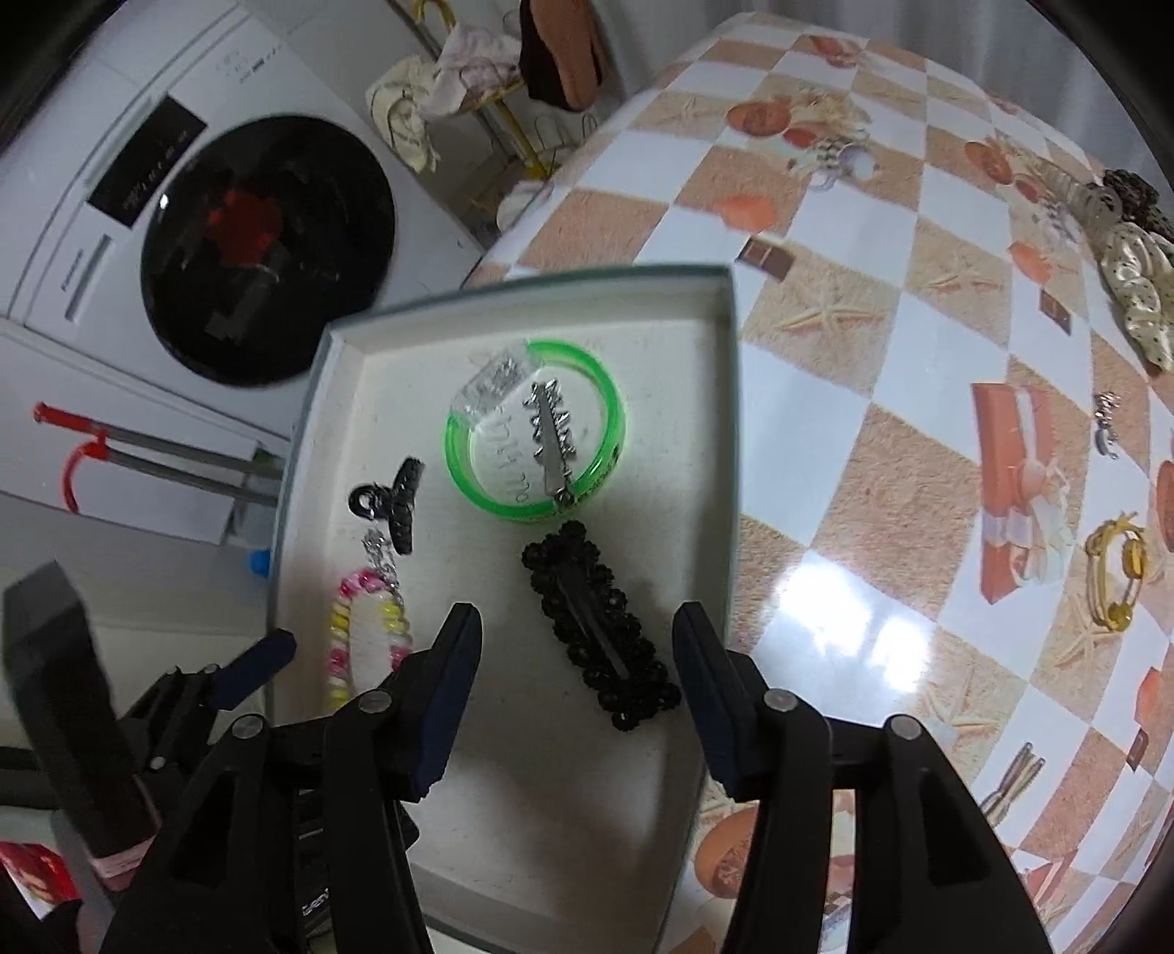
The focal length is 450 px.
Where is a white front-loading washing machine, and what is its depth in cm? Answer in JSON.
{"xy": [250, 240], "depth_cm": 49.0}
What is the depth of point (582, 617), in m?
0.162
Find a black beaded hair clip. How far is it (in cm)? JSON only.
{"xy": [596, 627], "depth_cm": 16.0}
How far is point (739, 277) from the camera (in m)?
0.181
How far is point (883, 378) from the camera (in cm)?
15.2
